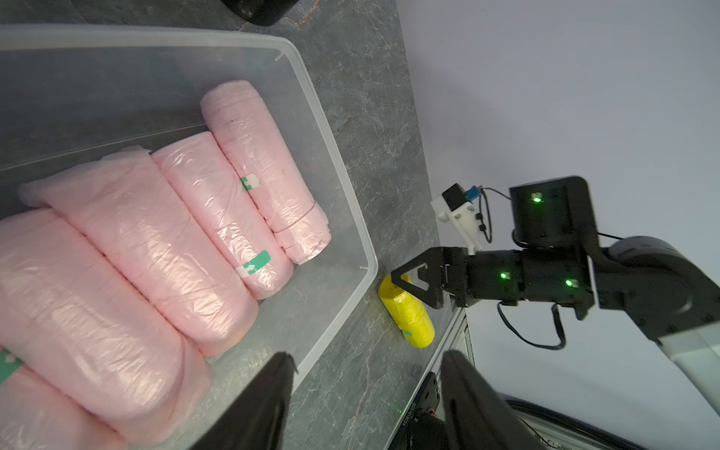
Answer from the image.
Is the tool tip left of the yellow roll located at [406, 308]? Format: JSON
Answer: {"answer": true}
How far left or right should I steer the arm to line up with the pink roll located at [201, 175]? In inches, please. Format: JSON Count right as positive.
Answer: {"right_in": -4.3}
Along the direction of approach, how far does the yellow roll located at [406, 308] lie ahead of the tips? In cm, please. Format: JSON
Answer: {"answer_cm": 22.2}
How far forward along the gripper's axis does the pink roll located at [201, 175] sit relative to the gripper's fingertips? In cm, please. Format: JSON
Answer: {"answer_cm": 10.4}
